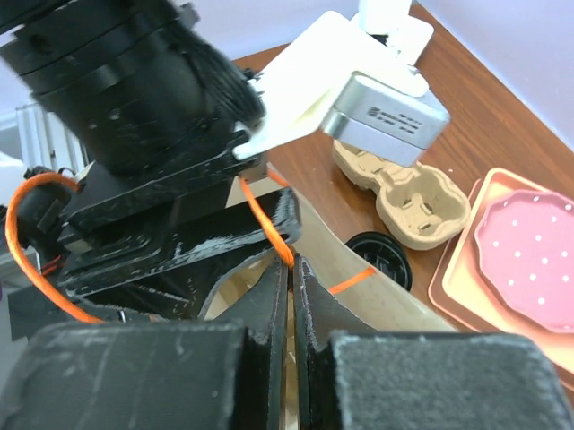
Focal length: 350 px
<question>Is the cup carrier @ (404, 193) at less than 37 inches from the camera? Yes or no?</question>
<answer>yes</answer>
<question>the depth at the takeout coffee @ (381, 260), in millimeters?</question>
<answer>Roughly 442 millimeters from the viewpoint.</answer>
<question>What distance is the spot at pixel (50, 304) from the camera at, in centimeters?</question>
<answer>Maybe 45.8 centimeters.</answer>
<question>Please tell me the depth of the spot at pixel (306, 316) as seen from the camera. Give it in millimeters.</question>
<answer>Depth: 85 millimeters.</answer>
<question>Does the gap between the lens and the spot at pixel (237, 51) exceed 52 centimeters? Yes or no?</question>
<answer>yes</answer>
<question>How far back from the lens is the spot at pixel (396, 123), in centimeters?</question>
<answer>It's about 13.1 centimeters away.</answer>
